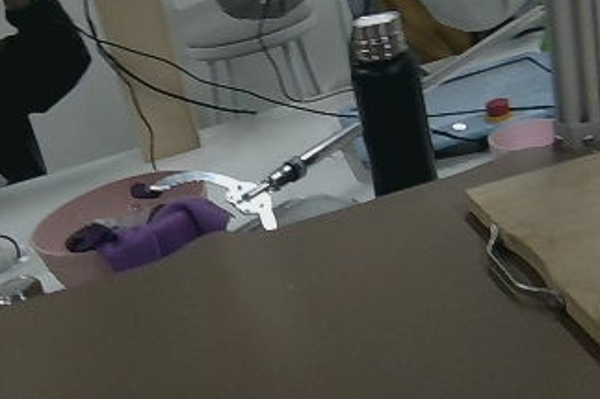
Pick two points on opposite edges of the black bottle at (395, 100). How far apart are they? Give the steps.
True size ≈ 5.8 cm
Opposite edges: (359, 108), (423, 95)
Size in pixels = √((423 - 359)² + (108 - 95)²) = 65 px
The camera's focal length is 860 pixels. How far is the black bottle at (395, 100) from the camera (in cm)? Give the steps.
Distance from the camera = focal length · true size / size in pixels = 860 · 5.8 / 65 = 76.7 cm
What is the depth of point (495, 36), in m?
1.056
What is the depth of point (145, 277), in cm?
65.6
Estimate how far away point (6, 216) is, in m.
1.071
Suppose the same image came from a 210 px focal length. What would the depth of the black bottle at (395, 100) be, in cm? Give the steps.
Distance from the camera = focal length · true size / size in pixels = 210 · 5.8 / 65 = 18.7 cm
